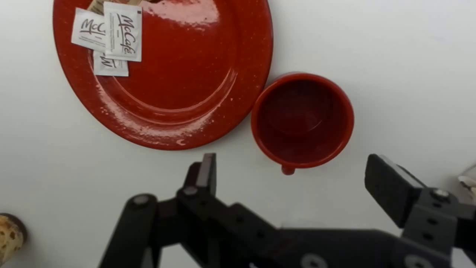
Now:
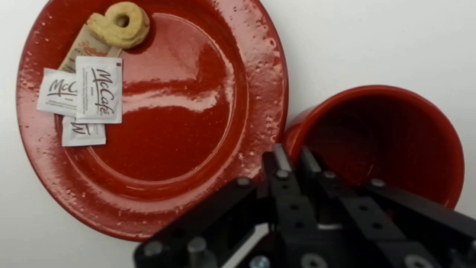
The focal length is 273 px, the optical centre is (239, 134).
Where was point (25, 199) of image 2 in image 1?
[43, 98]
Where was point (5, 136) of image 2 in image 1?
[22, 44]
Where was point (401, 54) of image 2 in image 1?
[339, 45]
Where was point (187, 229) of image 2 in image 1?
on the gripper
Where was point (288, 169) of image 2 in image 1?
on the gripper
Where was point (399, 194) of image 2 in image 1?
on the gripper
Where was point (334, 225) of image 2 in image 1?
on the gripper
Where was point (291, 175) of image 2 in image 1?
on the gripper
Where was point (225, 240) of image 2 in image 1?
on the gripper
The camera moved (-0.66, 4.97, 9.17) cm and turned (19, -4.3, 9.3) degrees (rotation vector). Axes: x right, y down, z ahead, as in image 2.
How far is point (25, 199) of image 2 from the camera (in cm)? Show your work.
In image 1: (43, 98)
Lens distortion: small
Without the rotation = (43, 98) rotated by (-19, 4.3, -9.3) degrees = (71, 219)
Shift in x = 71 - 25 = 46 px
Pixels from centre = 71 - 239 = -168 px
Depth = (focal length × move right - pixels from centre × move ahead) / shift = (273 × (-0.66) - (-168) × 9.17) / 46 = (-180.18 - (-1540.56)) / 46 = 1360.38 / 46 = 29.6 cm
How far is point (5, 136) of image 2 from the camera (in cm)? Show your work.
In image 1: (22, 44)
Lens distortion: small
Without the rotation = (22, 44) rotated by (-19, 4.3, -9.3) degrees = (56, 171)
Shift in x = 56 - 5 = 51 px
Pixels from centre = 56 - 239 = -183 px
Depth = (focal length × move right - pixels from centre × move ahead) / shift = (273 × (-0.66) - (-183) × 9.17) / 51 = (-180.18 - (-1678.11)) / 51 = 1497.93 / 51 = 29.4 cm
